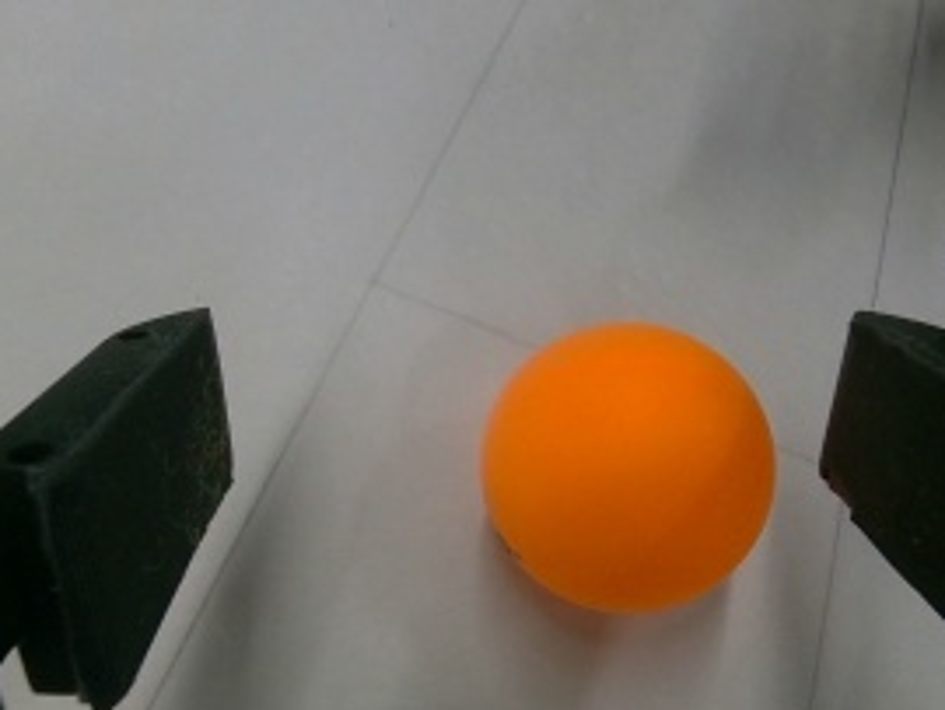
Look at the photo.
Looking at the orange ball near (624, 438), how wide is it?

3.6cm

